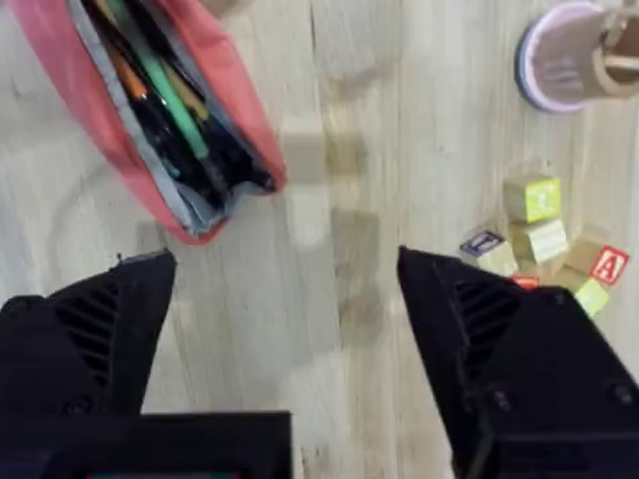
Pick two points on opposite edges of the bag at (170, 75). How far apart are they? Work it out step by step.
Real span ≈ 9.9 cm
Endpoints: (89, 134), (227, 34)
Span in pixels = √((227 - 89)² + (134 - 34)²) = 170 px
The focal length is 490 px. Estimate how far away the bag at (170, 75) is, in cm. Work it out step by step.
Distance = focal length × real span / span in pixels = 490 × 9.9 / 170 = 28.5 cm
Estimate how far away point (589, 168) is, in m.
0.422
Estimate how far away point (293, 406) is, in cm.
43.4
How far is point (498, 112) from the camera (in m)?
0.394
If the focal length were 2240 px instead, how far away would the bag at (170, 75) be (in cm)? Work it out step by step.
Distance = focal length × real span / span in pixels = 2240 × 9.9 / 170 = 130.4 cm
